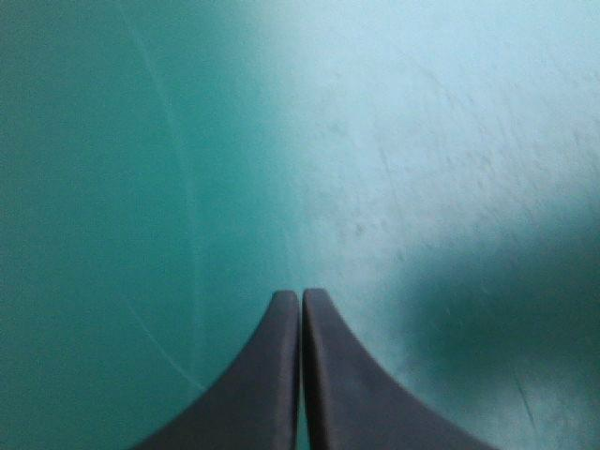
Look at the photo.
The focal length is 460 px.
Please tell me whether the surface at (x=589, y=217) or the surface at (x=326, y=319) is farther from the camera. the surface at (x=589, y=217)
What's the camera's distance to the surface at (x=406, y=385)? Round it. 30 centimetres
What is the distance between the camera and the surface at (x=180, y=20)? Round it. 42 centimetres
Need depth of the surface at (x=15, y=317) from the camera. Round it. 34 centimetres
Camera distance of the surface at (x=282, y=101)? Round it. 38 centimetres
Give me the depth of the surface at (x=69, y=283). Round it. 34 centimetres
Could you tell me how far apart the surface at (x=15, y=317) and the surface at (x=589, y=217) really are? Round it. 42 centimetres
